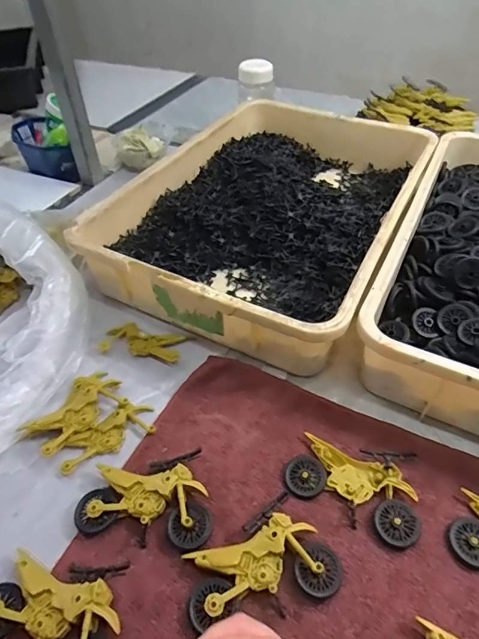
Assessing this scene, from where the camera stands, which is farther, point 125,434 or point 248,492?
point 125,434

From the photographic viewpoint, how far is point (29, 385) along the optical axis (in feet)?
1.467

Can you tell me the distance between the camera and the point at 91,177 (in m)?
0.785

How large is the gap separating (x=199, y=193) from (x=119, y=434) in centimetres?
37.9

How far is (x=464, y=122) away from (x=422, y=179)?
37.9 cm

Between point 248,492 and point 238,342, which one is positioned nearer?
point 248,492

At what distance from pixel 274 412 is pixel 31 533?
9.74 inches

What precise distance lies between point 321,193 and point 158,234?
0.250 m

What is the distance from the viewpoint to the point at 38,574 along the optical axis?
32.8cm

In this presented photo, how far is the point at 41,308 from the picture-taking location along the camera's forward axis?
1.533 feet

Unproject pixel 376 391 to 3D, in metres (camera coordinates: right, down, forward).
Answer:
(0.149, 0.078, 0.459)

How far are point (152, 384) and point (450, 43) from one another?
2.667 meters

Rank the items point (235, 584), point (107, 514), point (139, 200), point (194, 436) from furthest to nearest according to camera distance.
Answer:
1. point (139, 200)
2. point (194, 436)
3. point (107, 514)
4. point (235, 584)

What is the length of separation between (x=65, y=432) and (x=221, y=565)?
7.86 inches

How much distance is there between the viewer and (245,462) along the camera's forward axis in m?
0.403

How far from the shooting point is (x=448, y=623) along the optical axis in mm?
320

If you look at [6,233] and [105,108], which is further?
[105,108]

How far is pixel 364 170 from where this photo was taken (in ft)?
2.567

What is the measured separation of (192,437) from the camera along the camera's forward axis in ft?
1.384

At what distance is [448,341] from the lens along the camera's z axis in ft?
1.524

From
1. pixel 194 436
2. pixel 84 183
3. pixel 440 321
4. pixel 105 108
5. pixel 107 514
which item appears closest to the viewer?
pixel 107 514

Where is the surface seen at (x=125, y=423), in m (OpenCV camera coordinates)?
(-0.117, 0.107, 0.436)

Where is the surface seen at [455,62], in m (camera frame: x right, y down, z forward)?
(1.169, -1.390, 2.290)
